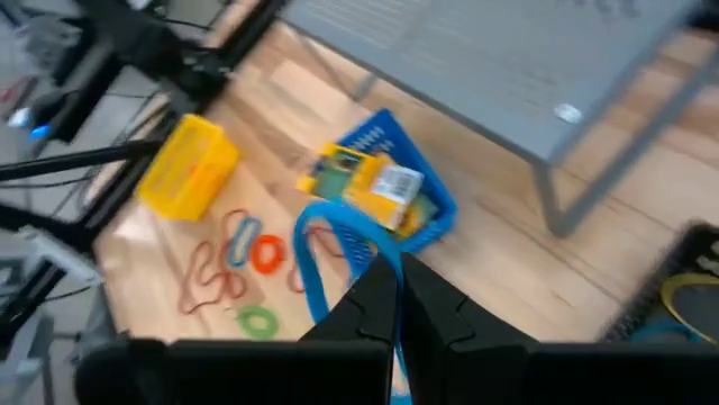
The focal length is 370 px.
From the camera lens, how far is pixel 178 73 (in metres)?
0.630

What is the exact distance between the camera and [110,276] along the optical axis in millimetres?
621

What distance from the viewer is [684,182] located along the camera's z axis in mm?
294

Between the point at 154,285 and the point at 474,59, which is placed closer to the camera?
the point at 474,59

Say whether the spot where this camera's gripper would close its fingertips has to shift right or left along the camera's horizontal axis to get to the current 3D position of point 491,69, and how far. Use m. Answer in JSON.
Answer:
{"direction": "right", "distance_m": 0.075}

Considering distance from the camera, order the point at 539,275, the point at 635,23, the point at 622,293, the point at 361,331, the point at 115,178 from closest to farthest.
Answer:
the point at 361,331 < the point at 635,23 < the point at 622,293 < the point at 539,275 < the point at 115,178

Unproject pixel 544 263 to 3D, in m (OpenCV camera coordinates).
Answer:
(0.163, 0.053, 0.320)

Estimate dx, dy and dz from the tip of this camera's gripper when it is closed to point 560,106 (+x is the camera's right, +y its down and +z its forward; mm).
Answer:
(103, -74, 96)

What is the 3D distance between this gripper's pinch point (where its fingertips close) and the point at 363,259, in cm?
25.4

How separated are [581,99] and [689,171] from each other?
177mm

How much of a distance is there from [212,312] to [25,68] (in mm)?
1055

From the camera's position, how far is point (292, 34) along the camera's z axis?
0.639 m

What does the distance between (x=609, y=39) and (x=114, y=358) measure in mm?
261

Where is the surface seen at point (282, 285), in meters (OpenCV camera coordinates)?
(-0.094, 0.099, 0.444)

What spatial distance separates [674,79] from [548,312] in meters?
0.239

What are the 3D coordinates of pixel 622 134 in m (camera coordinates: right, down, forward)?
(0.240, -0.063, 0.329)

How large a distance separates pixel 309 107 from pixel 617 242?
41.6 centimetres

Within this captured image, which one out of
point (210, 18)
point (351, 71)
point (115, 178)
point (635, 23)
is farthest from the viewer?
point (210, 18)

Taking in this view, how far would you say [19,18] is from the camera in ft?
3.506

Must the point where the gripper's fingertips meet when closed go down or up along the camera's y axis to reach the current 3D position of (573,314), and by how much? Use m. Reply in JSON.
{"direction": "down", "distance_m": 0.072}

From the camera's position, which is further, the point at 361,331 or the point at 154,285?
the point at 154,285

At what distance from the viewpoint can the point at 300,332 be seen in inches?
16.05

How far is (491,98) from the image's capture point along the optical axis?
0.229 metres

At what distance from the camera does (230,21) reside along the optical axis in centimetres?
74.1

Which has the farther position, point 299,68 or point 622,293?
point 299,68

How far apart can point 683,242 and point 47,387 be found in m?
2.656

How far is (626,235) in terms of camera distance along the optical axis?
0.299 metres
